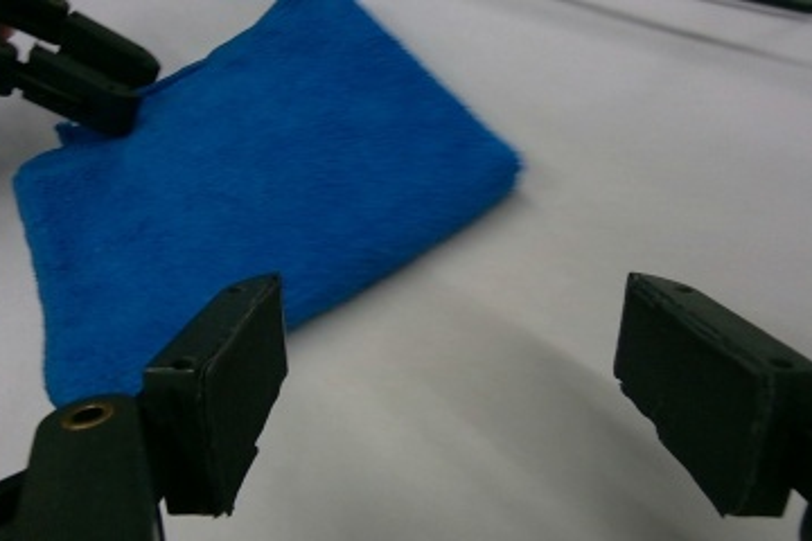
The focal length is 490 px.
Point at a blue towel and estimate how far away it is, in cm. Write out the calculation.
Location: (303, 163)
Opposite edges: (44, 305), (434, 80)
Size in pixels = sqrt((434 - 44)^2 + (305 - 80)^2) = 450 px
Real size ≈ 17.7 cm
Depth = focal length * real size / size in pixels = 490 * 17.7 / 450 = 19.3 cm
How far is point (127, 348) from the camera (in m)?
0.17
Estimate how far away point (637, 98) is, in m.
0.17
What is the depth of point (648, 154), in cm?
16.0
